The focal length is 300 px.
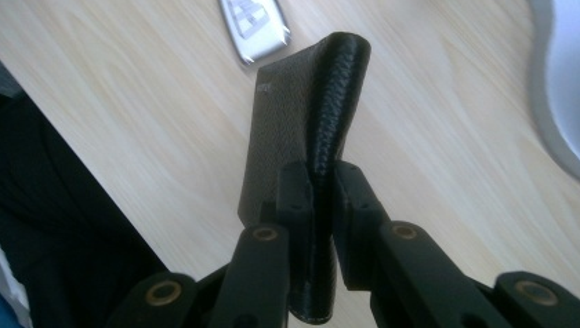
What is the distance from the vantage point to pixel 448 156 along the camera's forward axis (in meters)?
0.21

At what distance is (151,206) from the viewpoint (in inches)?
9.00

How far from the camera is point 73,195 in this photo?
291 millimetres

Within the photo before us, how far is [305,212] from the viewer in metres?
0.07

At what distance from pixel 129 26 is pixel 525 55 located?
28.3cm

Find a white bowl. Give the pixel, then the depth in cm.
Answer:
(559, 82), 18.5 cm

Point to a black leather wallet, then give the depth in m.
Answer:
(285, 123), 0.129 m

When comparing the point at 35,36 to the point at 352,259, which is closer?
the point at 352,259

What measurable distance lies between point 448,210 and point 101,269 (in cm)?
29.4

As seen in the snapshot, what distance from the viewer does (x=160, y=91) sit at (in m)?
0.23

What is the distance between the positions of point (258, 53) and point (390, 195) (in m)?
0.13

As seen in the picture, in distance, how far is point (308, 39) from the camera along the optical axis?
0.21m

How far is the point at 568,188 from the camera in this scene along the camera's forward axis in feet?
0.66

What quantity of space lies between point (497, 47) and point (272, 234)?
0.714ft

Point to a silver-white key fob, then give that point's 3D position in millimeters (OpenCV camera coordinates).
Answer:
(253, 25), at (-24, -92, 197)

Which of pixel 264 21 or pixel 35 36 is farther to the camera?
pixel 35 36

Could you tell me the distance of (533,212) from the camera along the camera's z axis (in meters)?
0.20

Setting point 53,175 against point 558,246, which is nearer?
point 558,246

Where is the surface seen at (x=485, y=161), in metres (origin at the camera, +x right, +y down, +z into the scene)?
(0.134, -0.001, 0.205)

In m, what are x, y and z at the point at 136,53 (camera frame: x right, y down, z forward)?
(-0.117, -0.084, 0.227)
